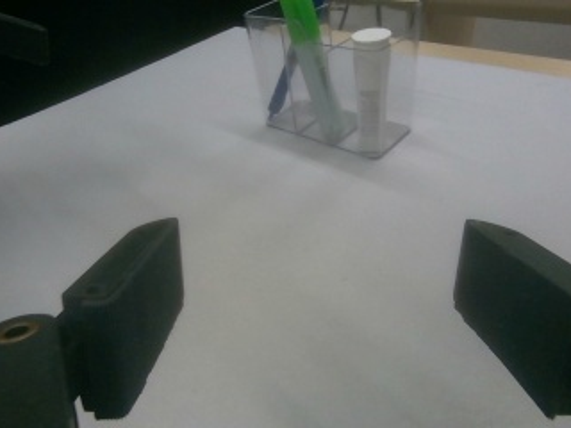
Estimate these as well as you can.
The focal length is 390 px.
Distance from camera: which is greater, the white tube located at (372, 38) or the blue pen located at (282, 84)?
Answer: The blue pen, it's more distant.
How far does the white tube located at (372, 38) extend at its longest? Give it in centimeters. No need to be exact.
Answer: 9cm, roughly.
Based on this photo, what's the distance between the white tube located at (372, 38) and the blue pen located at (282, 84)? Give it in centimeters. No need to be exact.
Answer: Straight line: 9cm.
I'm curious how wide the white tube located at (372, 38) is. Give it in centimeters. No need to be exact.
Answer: Close to 2cm.
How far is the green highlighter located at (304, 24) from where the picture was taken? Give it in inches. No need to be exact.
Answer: The camera is 11in from the green highlighter located at (304, 24).
